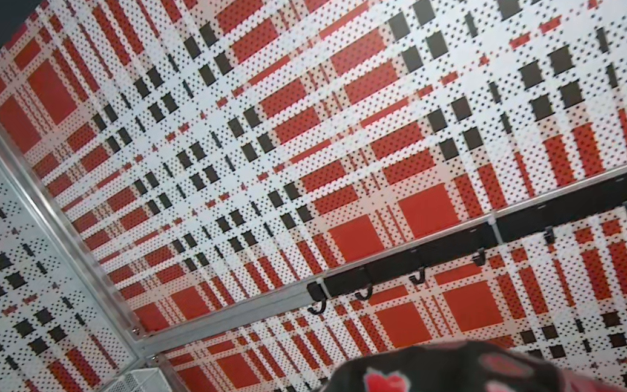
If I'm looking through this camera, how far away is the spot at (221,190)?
It's about 65 cm away.
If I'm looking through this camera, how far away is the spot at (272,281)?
It's about 67 cm away.
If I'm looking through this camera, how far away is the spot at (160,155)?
It's about 68 cm away.
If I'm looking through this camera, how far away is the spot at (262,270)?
It's about 67 cm away.
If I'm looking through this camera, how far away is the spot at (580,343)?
It's about 47 cm away.
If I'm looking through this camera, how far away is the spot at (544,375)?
It's about 7 cm away.
